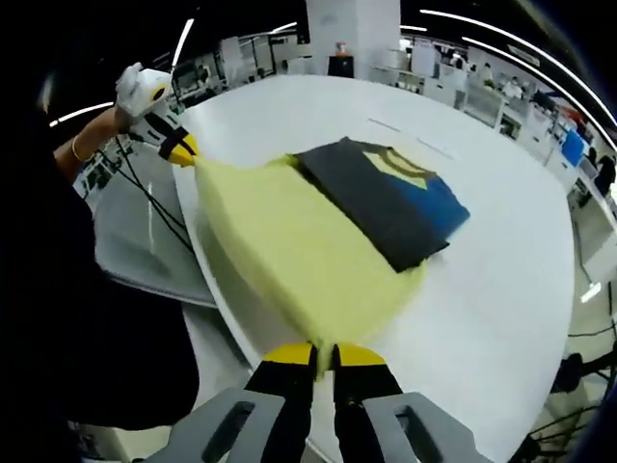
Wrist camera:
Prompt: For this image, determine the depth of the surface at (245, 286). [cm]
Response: 25.3 centimeters.

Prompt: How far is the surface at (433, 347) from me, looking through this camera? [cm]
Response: 18.8 centimeters.

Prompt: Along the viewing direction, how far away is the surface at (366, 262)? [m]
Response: 0.239 meters.

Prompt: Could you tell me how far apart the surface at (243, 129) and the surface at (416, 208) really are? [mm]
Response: 591 millimeters.

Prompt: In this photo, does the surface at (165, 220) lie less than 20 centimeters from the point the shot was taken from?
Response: No.

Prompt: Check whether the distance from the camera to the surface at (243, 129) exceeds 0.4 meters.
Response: Yes.

